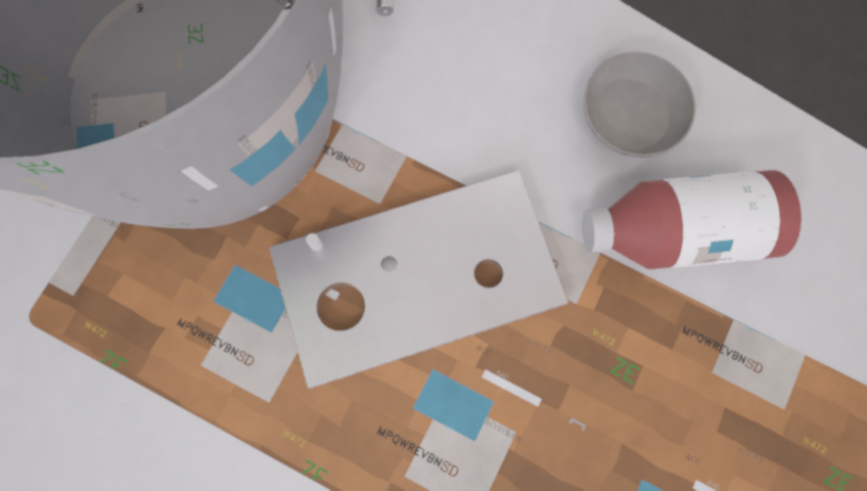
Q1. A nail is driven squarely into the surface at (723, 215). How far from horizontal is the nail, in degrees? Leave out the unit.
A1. 82

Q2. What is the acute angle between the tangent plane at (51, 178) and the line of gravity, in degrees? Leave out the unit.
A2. 1

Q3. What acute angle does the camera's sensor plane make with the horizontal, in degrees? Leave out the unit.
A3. 12

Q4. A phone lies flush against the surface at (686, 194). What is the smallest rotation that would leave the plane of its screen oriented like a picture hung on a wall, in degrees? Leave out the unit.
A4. 66

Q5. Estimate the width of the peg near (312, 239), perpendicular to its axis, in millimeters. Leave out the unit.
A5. 8

